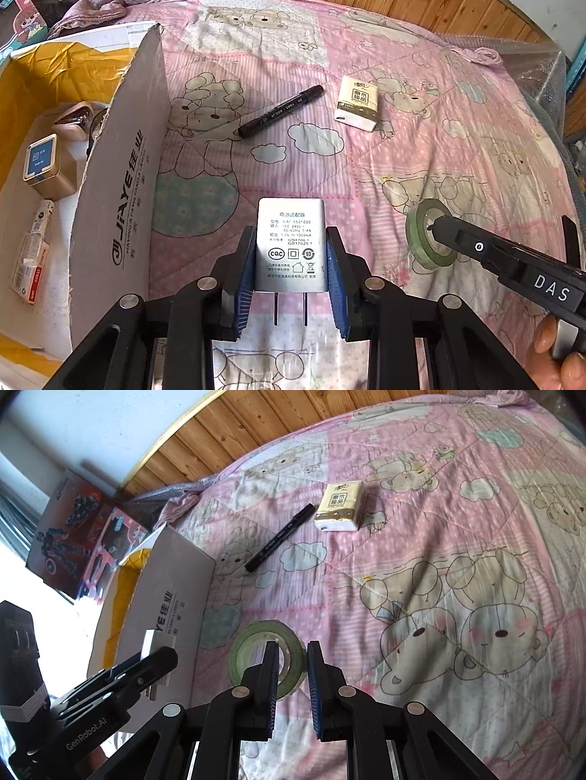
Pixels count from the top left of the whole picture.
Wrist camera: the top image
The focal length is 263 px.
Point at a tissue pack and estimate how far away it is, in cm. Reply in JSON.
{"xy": [357, 104], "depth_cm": 31.8}
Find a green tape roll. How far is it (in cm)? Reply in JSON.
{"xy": [420, 239], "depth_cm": 14.3}
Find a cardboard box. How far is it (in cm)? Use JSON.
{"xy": [119, 201], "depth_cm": 14.6}
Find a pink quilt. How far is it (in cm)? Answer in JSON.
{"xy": [439, 116], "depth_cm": 38.5}
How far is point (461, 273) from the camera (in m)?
0.241
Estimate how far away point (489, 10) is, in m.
0.461
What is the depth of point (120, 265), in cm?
13.6
